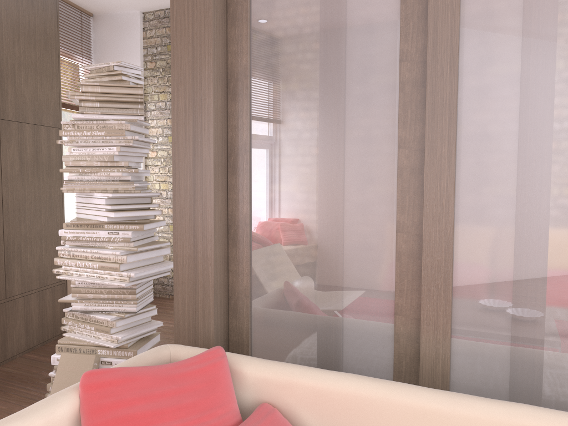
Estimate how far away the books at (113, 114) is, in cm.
304.7
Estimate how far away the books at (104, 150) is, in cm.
306.8
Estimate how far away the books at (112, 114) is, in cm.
307.8
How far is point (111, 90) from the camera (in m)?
3.023
